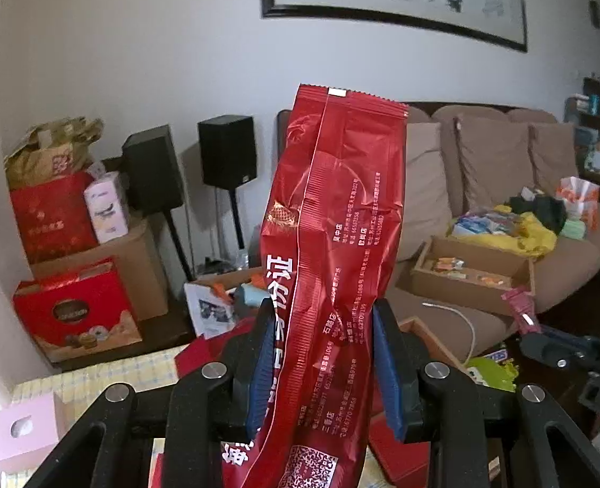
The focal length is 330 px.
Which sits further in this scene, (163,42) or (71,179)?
(163,42)

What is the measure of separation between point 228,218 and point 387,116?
1176 millimetres

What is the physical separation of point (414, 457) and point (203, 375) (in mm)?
471

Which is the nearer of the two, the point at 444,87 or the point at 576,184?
the point at 576,184

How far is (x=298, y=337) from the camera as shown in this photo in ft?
0.361

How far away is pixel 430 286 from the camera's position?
88.5 cm

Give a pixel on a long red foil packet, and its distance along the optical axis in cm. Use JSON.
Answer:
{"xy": [327, 286], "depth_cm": 11.6}

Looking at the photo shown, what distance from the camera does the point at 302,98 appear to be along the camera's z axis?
0.165 m

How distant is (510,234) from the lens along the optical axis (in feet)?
3.326

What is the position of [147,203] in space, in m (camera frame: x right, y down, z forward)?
(-0.452, -0.114, 0.890)

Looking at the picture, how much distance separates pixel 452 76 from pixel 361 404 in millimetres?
1722

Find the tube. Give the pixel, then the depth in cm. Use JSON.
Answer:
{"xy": [521, 308], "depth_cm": 20.1}

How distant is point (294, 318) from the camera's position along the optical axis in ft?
0.366

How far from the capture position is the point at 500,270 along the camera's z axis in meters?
0.950

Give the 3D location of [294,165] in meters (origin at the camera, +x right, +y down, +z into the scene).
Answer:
(-0.003, -0.035, 0.144)

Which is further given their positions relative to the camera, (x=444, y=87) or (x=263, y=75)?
(x=444, y=87)

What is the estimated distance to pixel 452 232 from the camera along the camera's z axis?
3.604 ft

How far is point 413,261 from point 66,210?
108.5 cm

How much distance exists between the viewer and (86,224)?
75.4 cm
